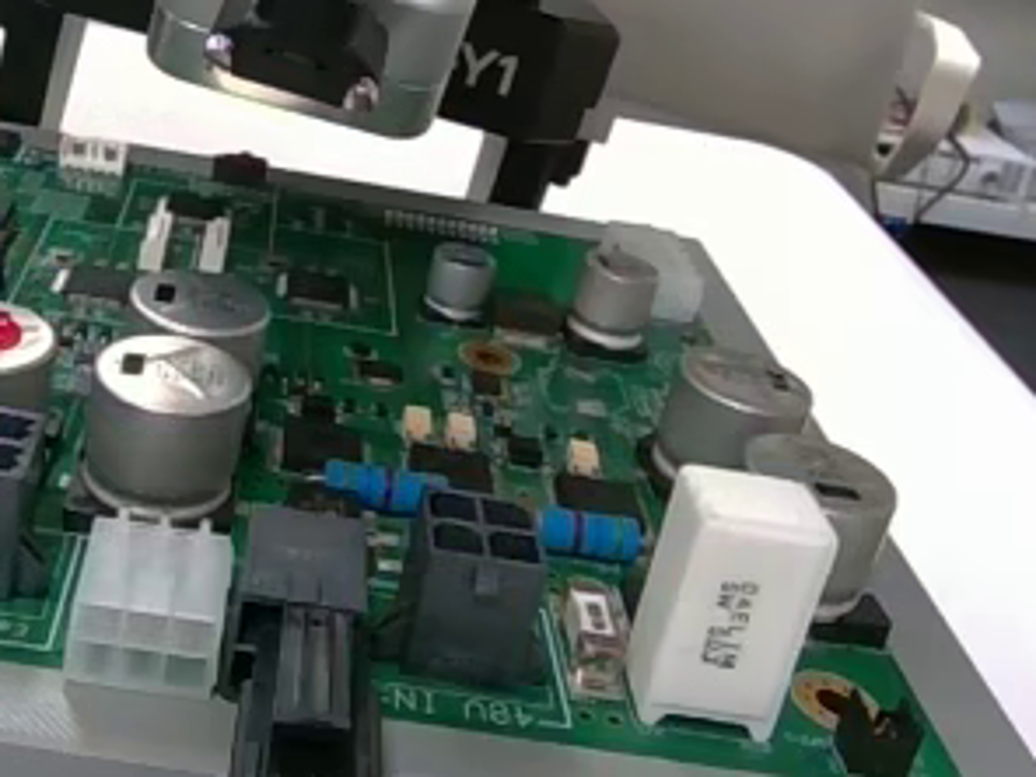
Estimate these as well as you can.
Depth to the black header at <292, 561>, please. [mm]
It's 135 mm away.
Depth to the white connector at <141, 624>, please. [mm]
It's 129 mm away.
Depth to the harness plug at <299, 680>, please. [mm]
It's 122 mm away.
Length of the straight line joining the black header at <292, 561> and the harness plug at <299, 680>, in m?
Just about 0.015 m.
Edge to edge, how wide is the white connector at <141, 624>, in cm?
The white connector at <141, 624>: about 1.4 cm.
